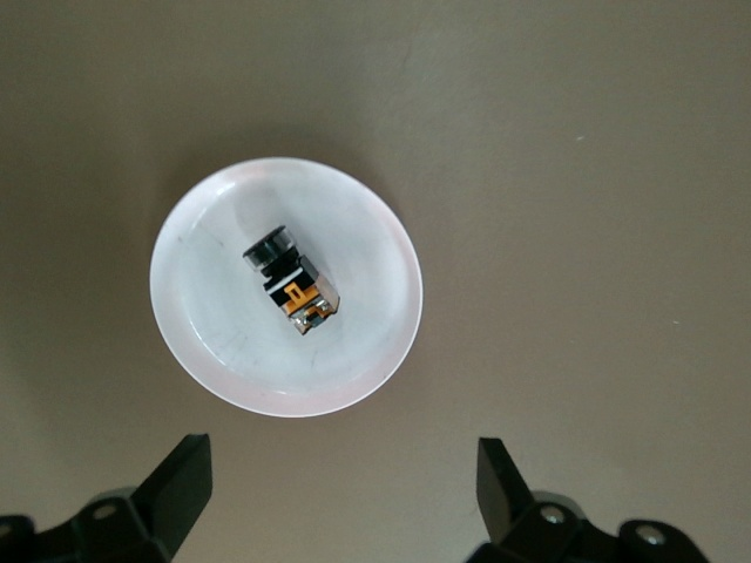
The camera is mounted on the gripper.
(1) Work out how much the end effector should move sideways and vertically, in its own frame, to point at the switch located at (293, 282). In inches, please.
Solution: Left 1.6 in, then up 1.8 in
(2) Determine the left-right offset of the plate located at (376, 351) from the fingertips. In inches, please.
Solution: Right 0.4 in
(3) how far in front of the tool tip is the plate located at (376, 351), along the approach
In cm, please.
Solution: 16.9 cm
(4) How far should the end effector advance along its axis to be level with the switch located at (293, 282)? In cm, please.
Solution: 13.1 cm
